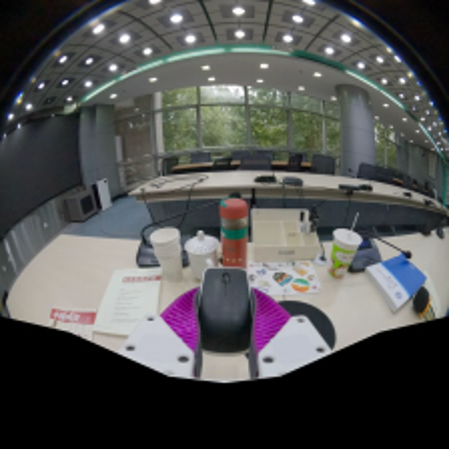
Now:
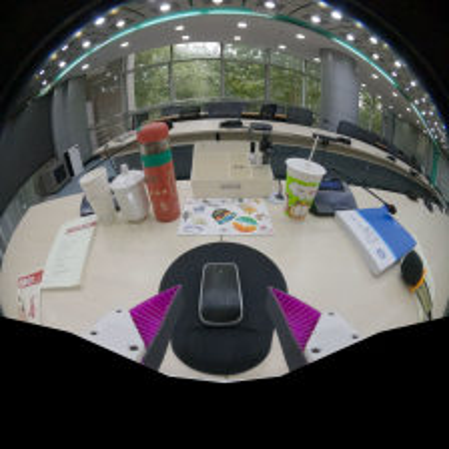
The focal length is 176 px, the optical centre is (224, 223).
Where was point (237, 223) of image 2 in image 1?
[294, 284]
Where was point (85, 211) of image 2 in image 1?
[143, 262]
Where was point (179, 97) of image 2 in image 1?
[205, 141]
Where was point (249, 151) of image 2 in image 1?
[298, 219]
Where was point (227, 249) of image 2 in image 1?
[291, 306]
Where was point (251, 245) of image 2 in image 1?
[309, 302]
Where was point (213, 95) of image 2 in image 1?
[238, 141]
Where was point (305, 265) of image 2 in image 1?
[346, 313]
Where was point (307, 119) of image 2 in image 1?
[330, 166]
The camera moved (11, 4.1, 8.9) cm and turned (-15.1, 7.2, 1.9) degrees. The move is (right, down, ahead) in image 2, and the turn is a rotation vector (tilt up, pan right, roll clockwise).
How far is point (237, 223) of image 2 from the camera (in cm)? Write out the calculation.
In image 1: (294, 284)
Lens distortion: too large to triangulate
Depth: about 39.9 cm
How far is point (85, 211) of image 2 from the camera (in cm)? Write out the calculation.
In image 1: (143, 262)
Lens distortion: too large to triangulate
Depth: about 42.3 cm
